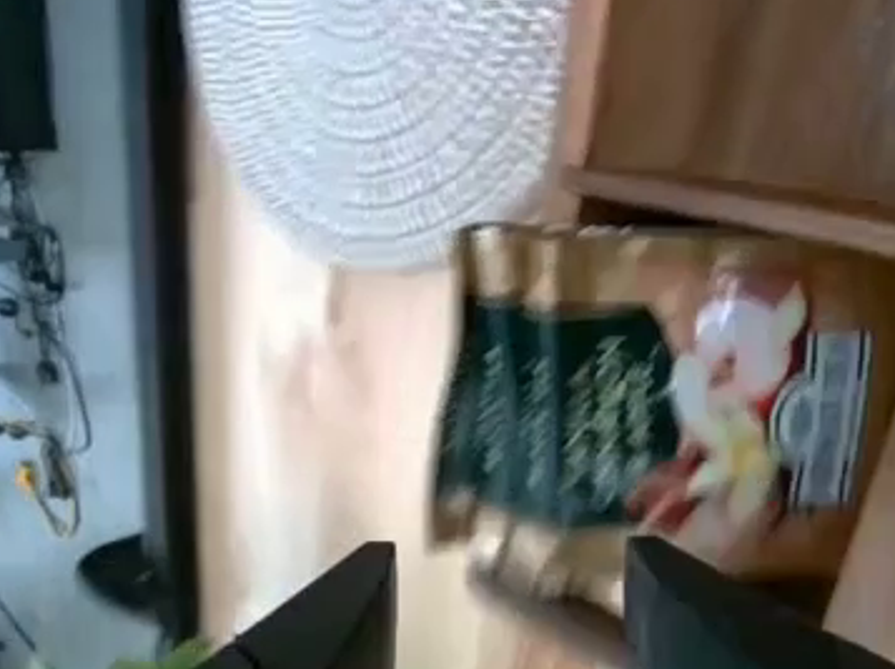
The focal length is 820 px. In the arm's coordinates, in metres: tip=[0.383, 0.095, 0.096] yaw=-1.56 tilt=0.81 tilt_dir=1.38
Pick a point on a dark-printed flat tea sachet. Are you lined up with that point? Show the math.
Dark-printed flat tea sachet: pixel (653, 419)
Spot straight below the gripper: (720, 497)
Error right in the picture ≈ -0.009 m
Error up in the picture ≈ 0.015 m
Picture right, in the arm's axes = (cos(yaw), sin(yaw)) = (cos(-1.56), sin(-1.56)) = (0.011, -1.000)
Picture up, in the arm's axes = (-sin(yaw), cos(yaw)) = (1.000, 0.011)
Move = error right · picture right + error up · picture up = -0.009 · (0.011, -1.000) + 0.015 · (1.000, 0.011) = (0.015, 0.009) m
Target = tip + move = (0.383, 0.095) + (0.015, 0.009) = (0.398, 0.104) m
Length of the move = √(0.015² + 0.009²) = 0.017 m
Lined up (within 0.02 m)? 0.017 < 0.02, so yes
